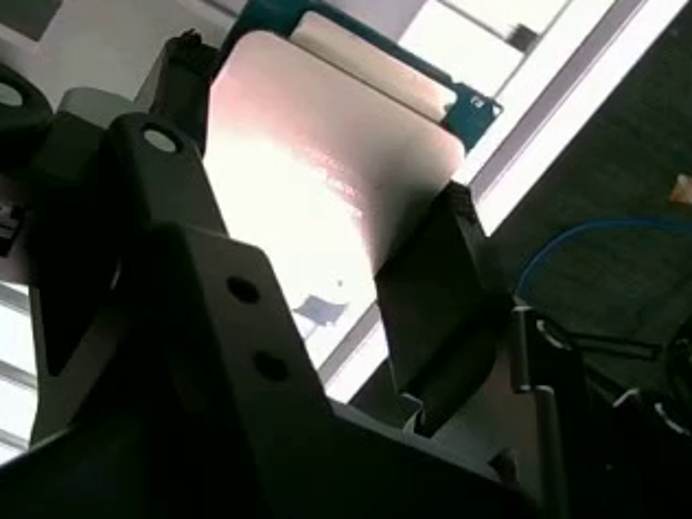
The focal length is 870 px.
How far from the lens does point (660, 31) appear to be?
315mm

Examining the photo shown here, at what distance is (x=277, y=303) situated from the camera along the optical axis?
0.092 m

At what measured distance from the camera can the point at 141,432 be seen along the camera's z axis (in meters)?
0.079

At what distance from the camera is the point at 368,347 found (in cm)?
38.4

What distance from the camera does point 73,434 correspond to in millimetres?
76

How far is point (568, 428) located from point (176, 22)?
9.03 inches

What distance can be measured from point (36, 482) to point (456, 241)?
0.308ft

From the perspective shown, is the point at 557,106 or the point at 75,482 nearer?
the point at 75,482

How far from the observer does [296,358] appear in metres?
0.086

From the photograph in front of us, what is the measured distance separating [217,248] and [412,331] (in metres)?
0.061

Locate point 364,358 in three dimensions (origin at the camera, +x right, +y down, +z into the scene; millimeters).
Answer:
(7, 43, 387)

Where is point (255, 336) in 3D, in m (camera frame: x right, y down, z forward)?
(-0.009, 0.007, 0.085)

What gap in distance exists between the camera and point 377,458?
0.276ft

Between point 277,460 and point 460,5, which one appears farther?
point 460,5

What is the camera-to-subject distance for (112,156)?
11.0cm

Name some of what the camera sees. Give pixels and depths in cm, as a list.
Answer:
- cpu (325, 143): 15.4 cm

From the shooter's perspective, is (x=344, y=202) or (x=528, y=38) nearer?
(x=344, y=202)

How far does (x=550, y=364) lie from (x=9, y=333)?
0.278 metres
